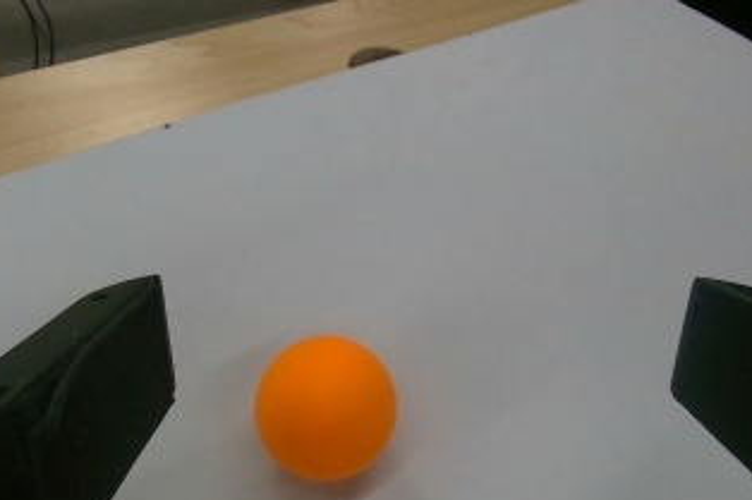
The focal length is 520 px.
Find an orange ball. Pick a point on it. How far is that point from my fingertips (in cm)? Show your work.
Where the fingertips would meet: at (412, 296), depth ≈ 11.2 cm
Orange ball: at (326, 410), depth ≈ 13.8 cm
Forward = object depth − fingertip depth = 13.8 − 11.2 = 2.6 cm
Right of the fingertips ≈ -2.0 cm
Down from the fingertips ≈ 3.1 cm
Straight-line distance = √(forward² + right² + down²) = √(2.6² + (-2.0)² + 3.1²) = 4.5 cm
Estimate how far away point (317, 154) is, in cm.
24.4
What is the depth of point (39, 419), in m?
0.061
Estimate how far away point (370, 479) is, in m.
0.160
